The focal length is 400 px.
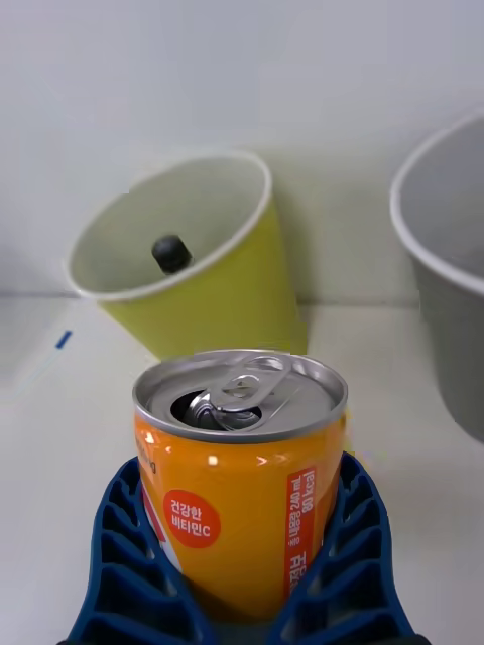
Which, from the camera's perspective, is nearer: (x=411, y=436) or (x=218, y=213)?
(x=411, y=436)

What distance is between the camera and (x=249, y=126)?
37.7 cm

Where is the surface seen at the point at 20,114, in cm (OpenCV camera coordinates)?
(-25.9, -24.6, 46.0)

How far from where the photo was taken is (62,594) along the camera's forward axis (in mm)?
407

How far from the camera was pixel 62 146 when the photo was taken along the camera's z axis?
0.48m

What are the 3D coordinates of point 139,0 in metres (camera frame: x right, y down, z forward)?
(-0.084, -0.269, 0.325)

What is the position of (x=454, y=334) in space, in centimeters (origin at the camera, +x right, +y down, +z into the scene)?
(13.6, 0.7, 25.0)

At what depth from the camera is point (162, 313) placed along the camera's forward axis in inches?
14.14

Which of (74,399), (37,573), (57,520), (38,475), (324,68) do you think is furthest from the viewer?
(74,399)

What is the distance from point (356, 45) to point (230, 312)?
23.8 centimetres

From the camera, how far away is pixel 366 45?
0.961 ft

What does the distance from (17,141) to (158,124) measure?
0.716ft

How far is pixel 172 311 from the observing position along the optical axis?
35.9 centimetres

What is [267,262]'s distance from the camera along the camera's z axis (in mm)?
378

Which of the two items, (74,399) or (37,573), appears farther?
(74,399)

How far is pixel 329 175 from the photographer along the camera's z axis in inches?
15.20

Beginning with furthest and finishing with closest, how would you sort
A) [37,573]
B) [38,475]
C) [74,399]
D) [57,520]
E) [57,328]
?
[57,328], [74,399], [38,475], [57,520], [37,573]

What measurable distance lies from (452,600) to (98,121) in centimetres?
55.2

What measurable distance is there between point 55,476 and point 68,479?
0.02m

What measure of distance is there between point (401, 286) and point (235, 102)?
0.28 m

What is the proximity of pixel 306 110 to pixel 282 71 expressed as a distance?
3.7 cm

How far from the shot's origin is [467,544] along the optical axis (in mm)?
316

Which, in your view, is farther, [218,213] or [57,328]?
[57,328]
